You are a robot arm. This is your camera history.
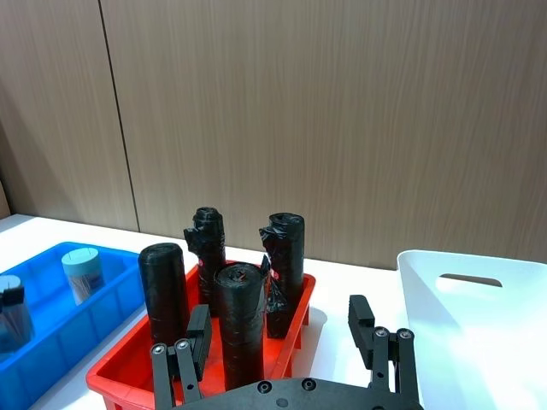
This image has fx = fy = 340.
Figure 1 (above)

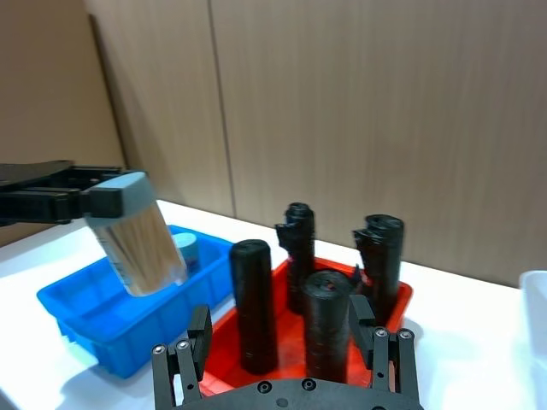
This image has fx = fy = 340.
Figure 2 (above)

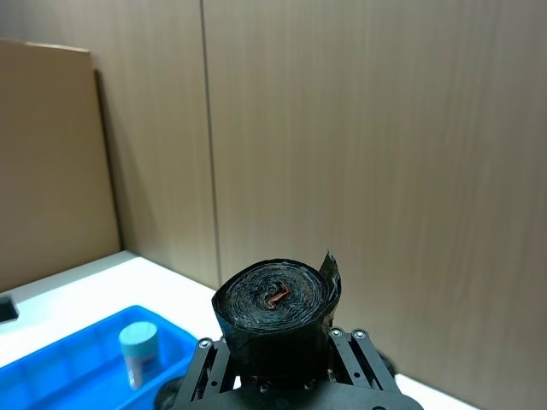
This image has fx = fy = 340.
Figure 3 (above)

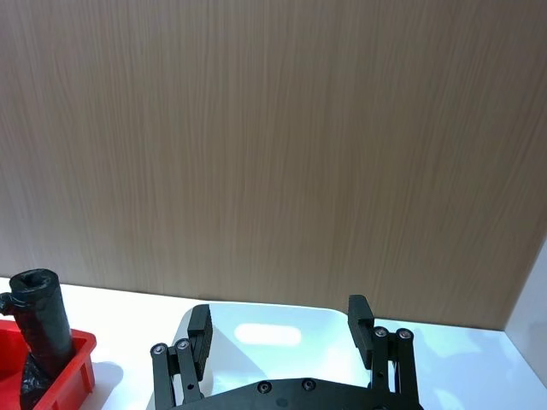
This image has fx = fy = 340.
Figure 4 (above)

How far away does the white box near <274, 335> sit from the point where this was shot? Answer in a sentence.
The camera is 15.8 inches from the white box near <274, 335>.
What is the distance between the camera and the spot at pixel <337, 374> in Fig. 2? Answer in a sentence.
Its depth is about 11.7 inches.
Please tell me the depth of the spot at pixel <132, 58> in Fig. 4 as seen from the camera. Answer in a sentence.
It's about 16.6 inches away.
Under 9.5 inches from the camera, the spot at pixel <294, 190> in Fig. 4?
No.
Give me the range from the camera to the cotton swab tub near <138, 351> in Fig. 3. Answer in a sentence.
It's roughly 17.3 inches from the lens.
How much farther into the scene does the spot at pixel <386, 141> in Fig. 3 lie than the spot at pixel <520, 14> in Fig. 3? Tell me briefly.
by 4.2 inches
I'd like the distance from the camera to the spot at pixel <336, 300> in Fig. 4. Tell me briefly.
Approximately 21.5 inches.
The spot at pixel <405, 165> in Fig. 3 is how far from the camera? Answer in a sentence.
The depth is 16.5 inches.
